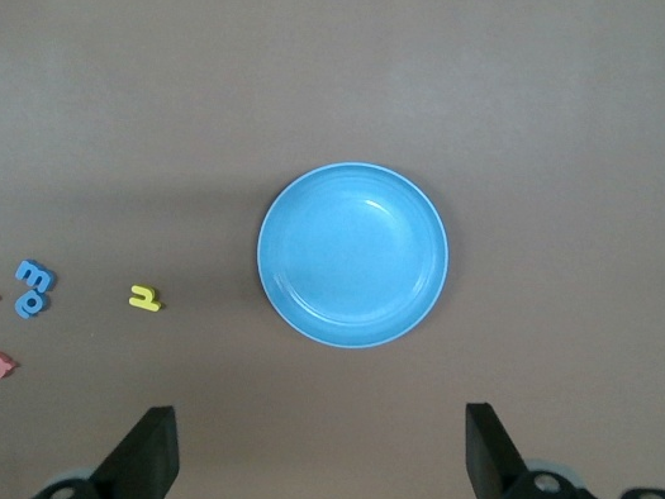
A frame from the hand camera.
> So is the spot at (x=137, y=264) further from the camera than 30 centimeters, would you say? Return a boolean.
True
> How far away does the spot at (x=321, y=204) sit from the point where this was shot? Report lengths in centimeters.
52.1 centimeters
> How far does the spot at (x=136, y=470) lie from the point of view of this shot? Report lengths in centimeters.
12.5 centimeters
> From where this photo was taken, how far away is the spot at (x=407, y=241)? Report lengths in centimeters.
52.1 centimeters
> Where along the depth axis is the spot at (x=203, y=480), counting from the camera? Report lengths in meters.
0.604 meters
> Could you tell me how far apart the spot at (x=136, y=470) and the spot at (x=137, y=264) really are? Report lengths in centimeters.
46.1 centimeters
